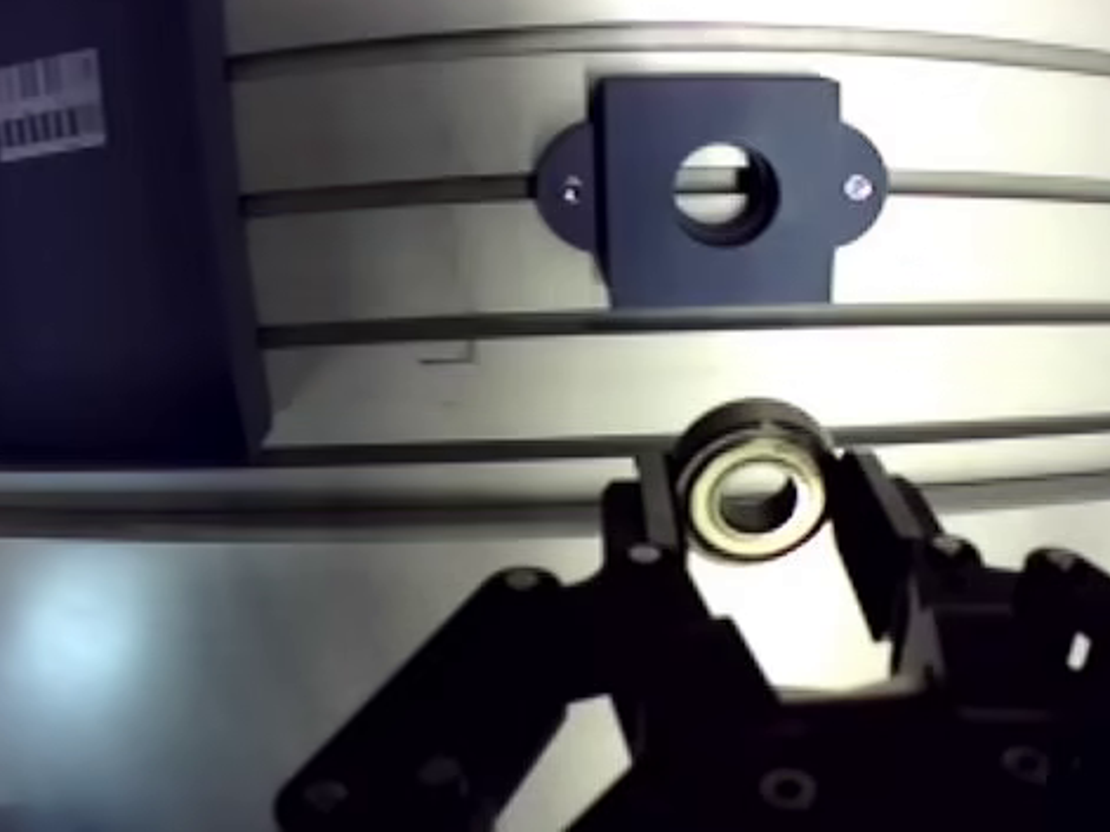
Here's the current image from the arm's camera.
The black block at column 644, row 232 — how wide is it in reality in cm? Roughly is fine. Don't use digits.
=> seven centimetres
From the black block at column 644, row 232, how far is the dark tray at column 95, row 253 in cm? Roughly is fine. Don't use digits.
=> twenty centimetres
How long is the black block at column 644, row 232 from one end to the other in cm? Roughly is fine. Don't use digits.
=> twelve centimetres
